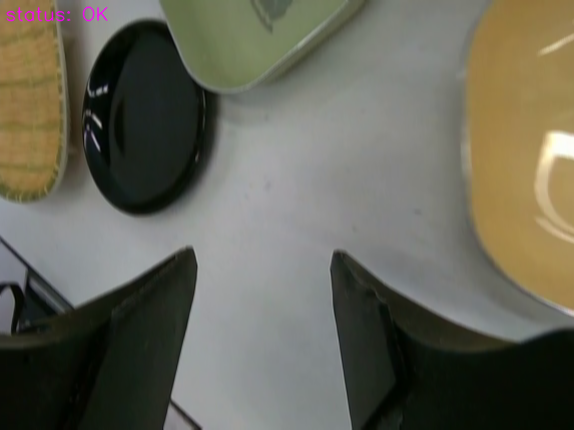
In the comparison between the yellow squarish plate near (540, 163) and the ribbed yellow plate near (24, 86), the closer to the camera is the yellow squarish plate.
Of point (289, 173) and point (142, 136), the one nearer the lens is point (289, 173).
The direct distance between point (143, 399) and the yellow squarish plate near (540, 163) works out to 185mm.
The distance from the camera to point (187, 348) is 312mm.
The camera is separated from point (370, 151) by 225mm.
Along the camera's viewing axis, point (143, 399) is 93mm out.
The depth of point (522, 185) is 180mm.
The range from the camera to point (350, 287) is 114mm.
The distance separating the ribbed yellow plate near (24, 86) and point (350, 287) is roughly 444mm.
